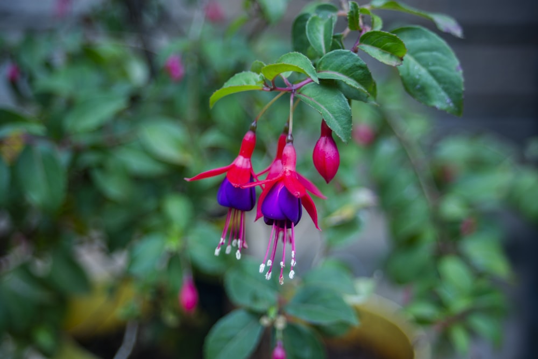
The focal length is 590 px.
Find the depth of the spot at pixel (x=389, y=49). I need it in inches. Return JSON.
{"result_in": 10}
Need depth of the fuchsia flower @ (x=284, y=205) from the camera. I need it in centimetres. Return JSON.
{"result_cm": 24}
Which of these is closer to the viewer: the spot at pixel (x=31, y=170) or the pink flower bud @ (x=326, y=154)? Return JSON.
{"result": "pink flower bud @ (x=326, y=154)"}
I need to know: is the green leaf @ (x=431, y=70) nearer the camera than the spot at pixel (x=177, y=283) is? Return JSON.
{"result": true}
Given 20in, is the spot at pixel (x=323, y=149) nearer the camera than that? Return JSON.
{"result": true}
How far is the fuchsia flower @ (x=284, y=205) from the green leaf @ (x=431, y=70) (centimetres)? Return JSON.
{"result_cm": 10}
